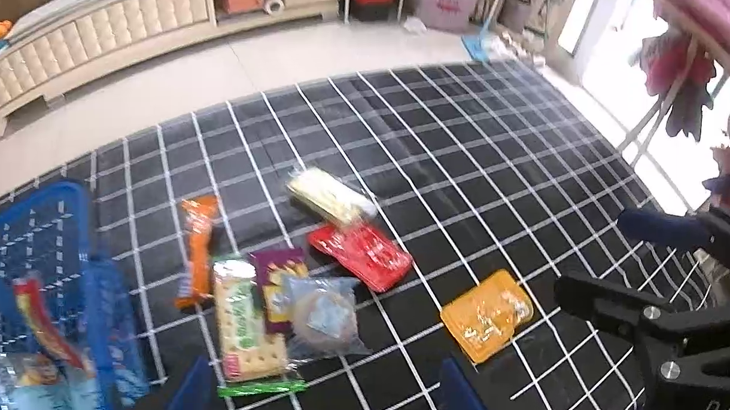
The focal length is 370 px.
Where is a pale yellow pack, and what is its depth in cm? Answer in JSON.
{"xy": [326, 196], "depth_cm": 35.4}
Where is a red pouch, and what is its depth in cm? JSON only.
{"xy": [359, 256], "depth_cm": 33.1}
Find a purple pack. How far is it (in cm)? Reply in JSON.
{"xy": [276, 275], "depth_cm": 30.5}
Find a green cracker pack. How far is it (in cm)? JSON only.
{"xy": [245, 324], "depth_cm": 28.7}
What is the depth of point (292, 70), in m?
1.211
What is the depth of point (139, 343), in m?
0.283
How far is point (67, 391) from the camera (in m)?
0.234
